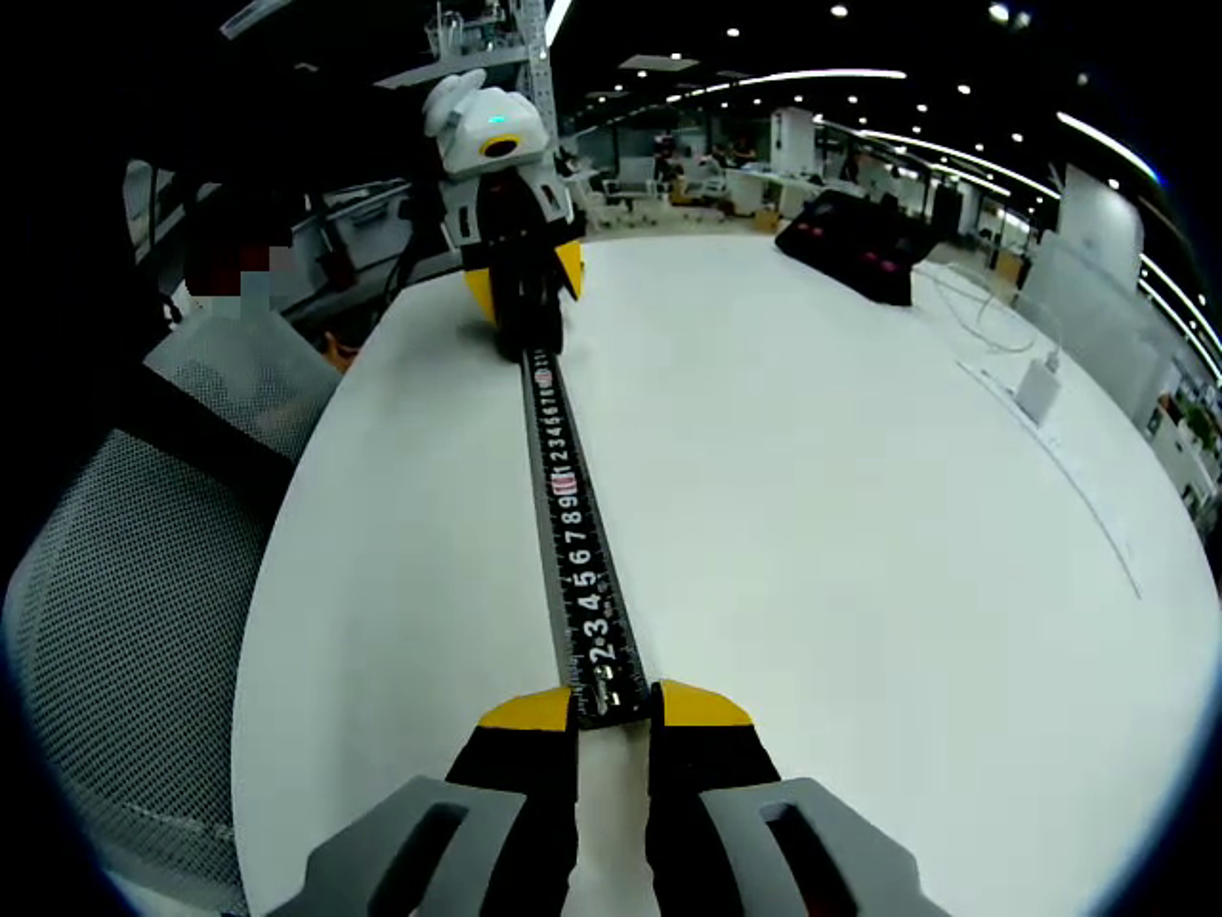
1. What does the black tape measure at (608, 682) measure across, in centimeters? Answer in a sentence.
A gripper closing on the black tape measure at (608, 682) needs an opening of about 2.5 cm.
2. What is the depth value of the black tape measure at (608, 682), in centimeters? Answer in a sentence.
Looking through the camera, the black tape measure at (608, 682) is about 11.6 cm away.
